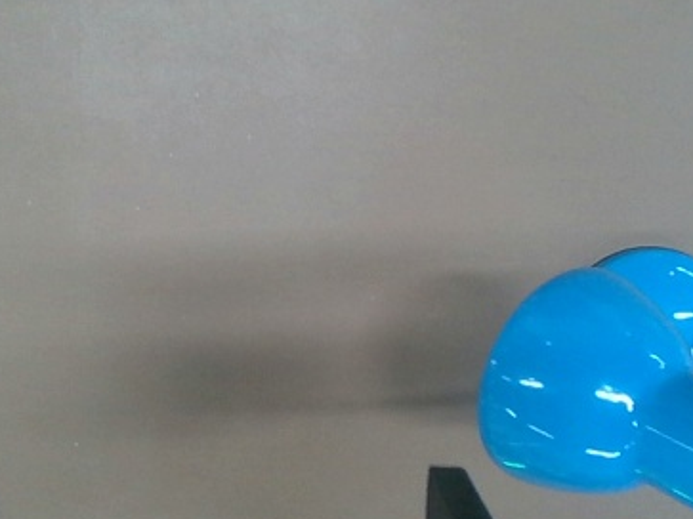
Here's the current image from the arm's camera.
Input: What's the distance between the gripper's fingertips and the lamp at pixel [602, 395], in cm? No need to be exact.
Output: 23
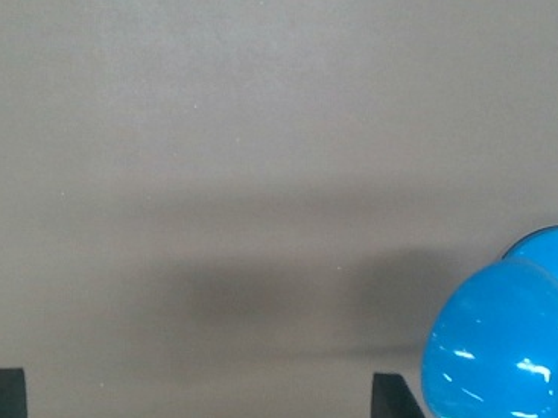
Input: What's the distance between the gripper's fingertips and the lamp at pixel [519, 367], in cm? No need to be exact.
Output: 23
